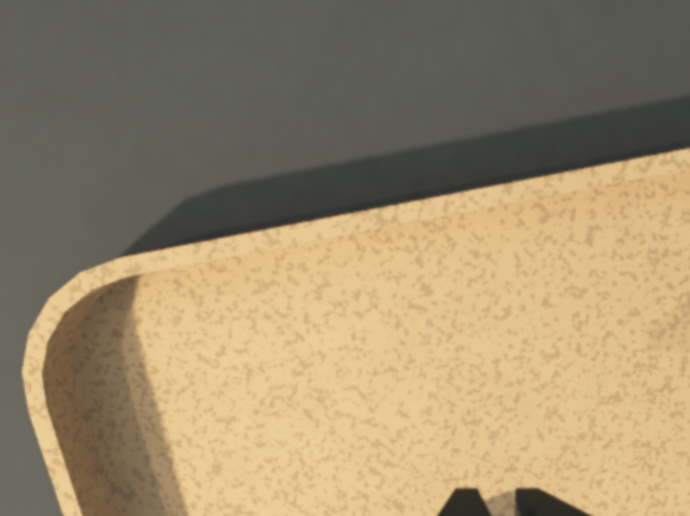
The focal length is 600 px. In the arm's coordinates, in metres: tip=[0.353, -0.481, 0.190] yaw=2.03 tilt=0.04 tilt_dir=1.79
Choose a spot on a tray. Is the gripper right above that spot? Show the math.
Tray: pixel (435, 375)
Where the gripper would land: (446, 388)
Gap right in the image ≈ -0.005 m
Gap up in the image ≈ 0.005 m
Image right, in the arm's axes = (cos(yaw), sin(yaw)) = (cos(2.03), sin(2.03)) = (-0.443, 0.896)
Image up, in the arm's axes = (-sin(yaw), cos(yaw)) = (-0.896, -0.443)
Move = gap right × image right + gap up × image up = -0.005 × (-0.443, 0.896) + 0.005 × (-0.896, -0.443) = (-0.002, -0.007) m
Goal = tip + move = (0.353, -0.481) + (-0.002, -0.007) = (0.351, -0.488) m
Distance to move = √((-0.002)² + (-0.007)²) = 0.007 m
Lined up (within 0.02 m)? 0.007 < 0.02, so yes
